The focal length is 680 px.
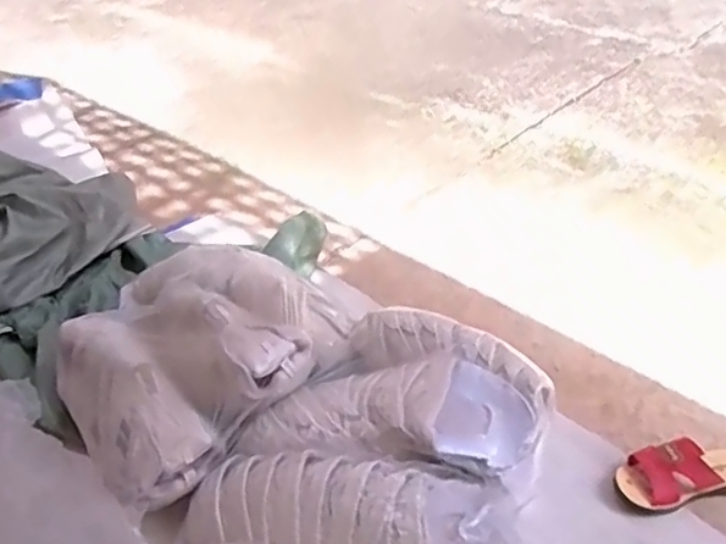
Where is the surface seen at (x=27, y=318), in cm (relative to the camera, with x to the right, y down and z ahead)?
(-62.1, 8.7, 122.4)

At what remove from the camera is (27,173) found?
150.2 cm

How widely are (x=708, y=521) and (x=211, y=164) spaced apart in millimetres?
1347

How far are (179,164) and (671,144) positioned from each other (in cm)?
141.8

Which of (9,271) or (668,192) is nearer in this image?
(9,271)

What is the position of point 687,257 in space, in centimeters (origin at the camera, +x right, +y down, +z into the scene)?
(74.7, -3.2, 161.0)

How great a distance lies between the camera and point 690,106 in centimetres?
229.7

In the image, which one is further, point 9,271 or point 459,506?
point 9,271

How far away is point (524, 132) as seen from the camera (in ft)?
6.760

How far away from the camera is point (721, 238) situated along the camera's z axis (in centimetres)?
165.3

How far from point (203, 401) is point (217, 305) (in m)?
0.158

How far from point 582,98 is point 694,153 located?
1.456 ft

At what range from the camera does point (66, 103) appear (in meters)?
2.065

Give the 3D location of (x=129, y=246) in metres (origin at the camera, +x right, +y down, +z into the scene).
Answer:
(-0.488, -0.052, 1.396)

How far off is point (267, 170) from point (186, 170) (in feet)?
0.893

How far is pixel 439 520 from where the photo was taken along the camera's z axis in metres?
0.892

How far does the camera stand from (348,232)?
5.071 feet

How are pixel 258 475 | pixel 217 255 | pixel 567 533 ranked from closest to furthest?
pixel 258 475 < pixel 567 533 < pixel 217 255

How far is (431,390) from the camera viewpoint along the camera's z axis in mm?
965

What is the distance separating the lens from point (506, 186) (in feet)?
5.913

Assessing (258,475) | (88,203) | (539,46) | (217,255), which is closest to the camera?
(258,475)

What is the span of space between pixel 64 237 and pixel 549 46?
203.6 centimetres

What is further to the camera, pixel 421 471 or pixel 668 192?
pixel 668 192
